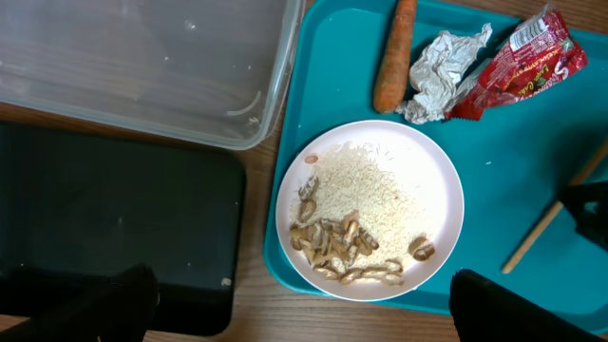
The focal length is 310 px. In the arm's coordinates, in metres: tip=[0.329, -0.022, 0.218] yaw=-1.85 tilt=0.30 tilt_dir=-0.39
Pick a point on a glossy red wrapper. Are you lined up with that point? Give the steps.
Glossy red wrapper: pixel (518, 66)
Spot straight below the gripper: (295, 172)
Error right in the picture ≈ 0.198 m
Error up in the picture ≈ 0.103 m
Picture right, in the arm's axes = (cos(yaw), sin(yaw)) = (cos(-1.85), sin(-1.85)) = (-0.276, -0.961)
Picture up, in the arm's axes = (-sin(yaw), cos(yaw)) = (0.961, -0.276)
Move = error right × picture right + error up × picture up = 0.198 × (-0.276, -0.961) + 0.103 × (0.961, -0.276) = (0.044, -0.219) m
Goal = tip + move = (0.329, -0.022) + (0.044, -0.219) = (0.373, -0.241) m
Distance to move = √(0.044² + (-0.219)²) = 0.223 m
Lined up (within 0.02 m)? 0.223 ≥ 0.02, so no
